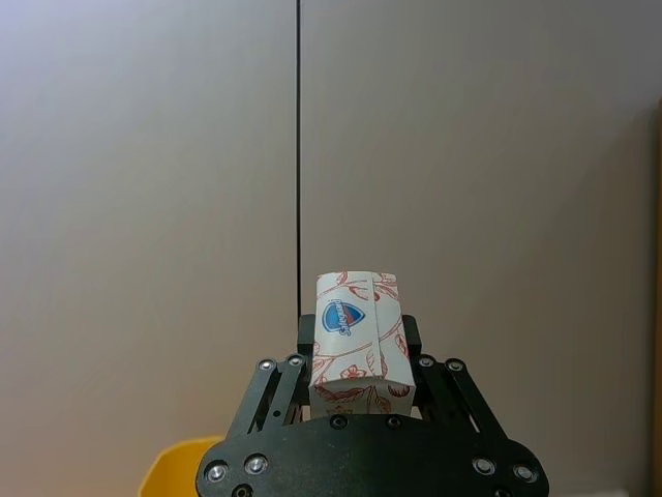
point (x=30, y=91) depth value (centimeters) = 41.7
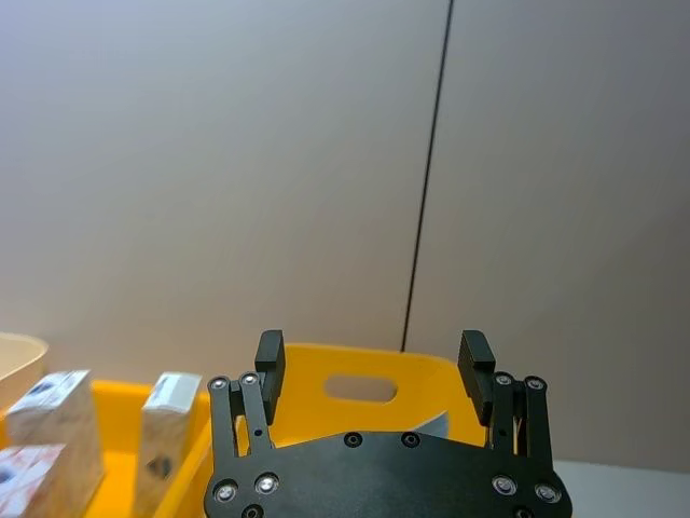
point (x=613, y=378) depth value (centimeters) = 47.7
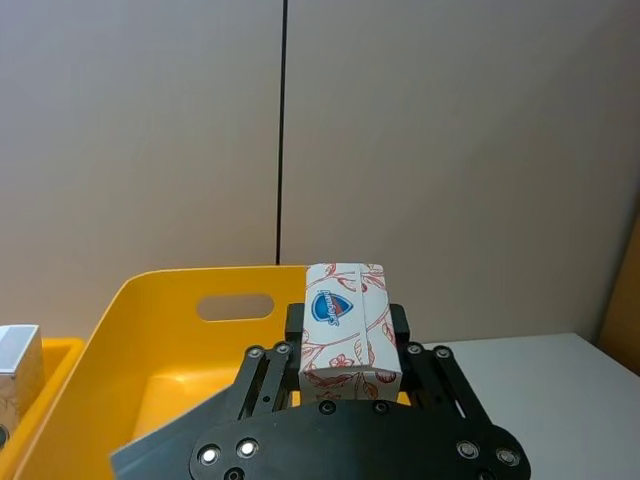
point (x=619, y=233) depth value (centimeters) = 49.2
